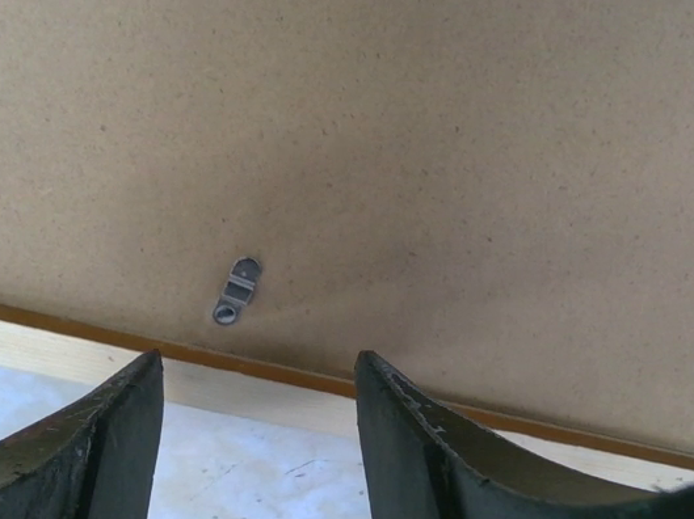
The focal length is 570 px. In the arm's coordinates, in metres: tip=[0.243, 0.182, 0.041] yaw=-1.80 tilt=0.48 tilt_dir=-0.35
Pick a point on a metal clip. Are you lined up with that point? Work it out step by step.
Metal clip: pixel (244, 274)
Spot straight below the gripper: (256, 328)
Gap right in the picture: about -0.003 m
Gap up in the picture: about 0.017 m
Picture right, in the arm's axes = (cos(yaw), sin(yaw)) = (cos(-1.80), sin(-1.80)) = (-0.227, -0.974)
Picture up, in the arm's axes = (-sin(yaw), cos(yaw)) = (0.974, -0.227)
Move = gap right * picture right + gap up * picture up = -0.003 * (-0.227, -0.974) + 0.017 * (0.974, -0.227) = (0.017, -0.001) m
Goal = tip + move = (0.243, 0.182) + (0.017, -0.001) = (0.260, 0.181) m
Distance to move = sqrt(0.017^2 + (-0.001)^2) = 0.017 m
Lined up (within 0.02 m)? 0.017 < 0.02, so yes
